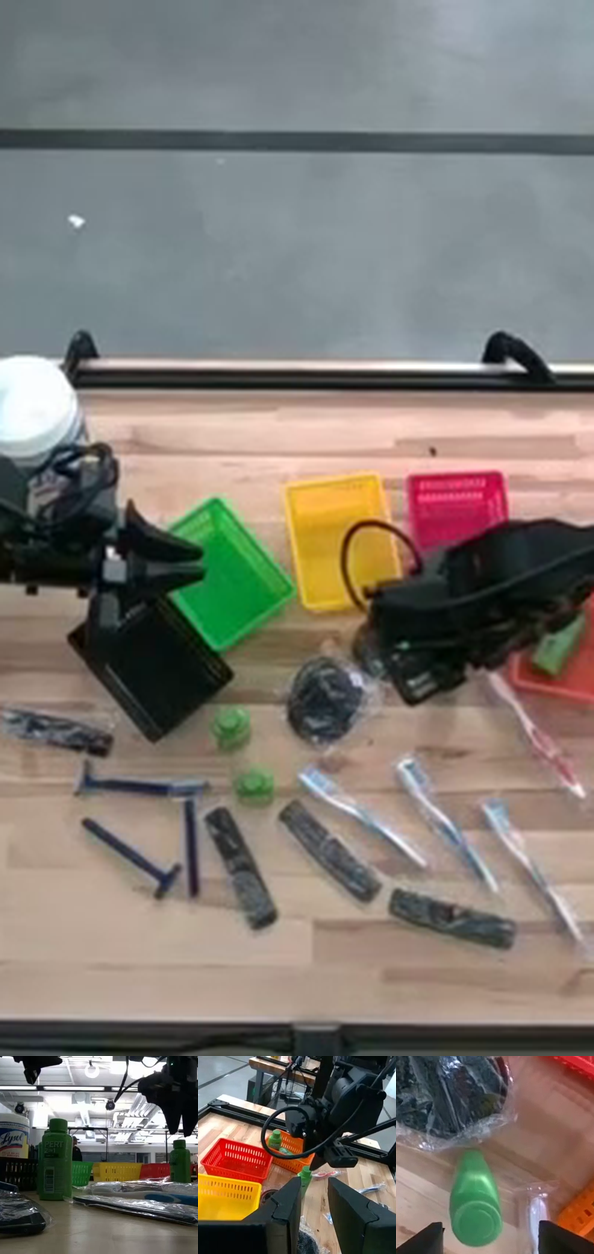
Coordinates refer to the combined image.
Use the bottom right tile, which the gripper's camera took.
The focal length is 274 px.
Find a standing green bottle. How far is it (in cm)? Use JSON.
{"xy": [476, 1208], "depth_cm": 11.8}
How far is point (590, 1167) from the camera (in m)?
0.213
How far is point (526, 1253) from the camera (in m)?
0.232
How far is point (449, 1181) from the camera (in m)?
0.213
